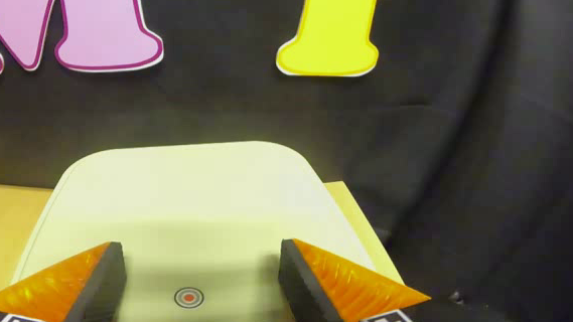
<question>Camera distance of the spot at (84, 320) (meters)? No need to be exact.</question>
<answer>Approximately 0.08 m.</answer>
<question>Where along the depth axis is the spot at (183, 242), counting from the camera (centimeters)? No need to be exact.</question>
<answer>It's 18 cm away.</answer>
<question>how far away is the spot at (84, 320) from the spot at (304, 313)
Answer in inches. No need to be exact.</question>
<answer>Somewhere around 3 in.</answer>
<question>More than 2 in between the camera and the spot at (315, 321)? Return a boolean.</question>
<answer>True</answer>
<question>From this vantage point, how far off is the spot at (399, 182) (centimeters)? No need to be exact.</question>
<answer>It's 72 cm away.</answer>
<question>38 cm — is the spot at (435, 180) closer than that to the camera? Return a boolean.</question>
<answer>False</answer>
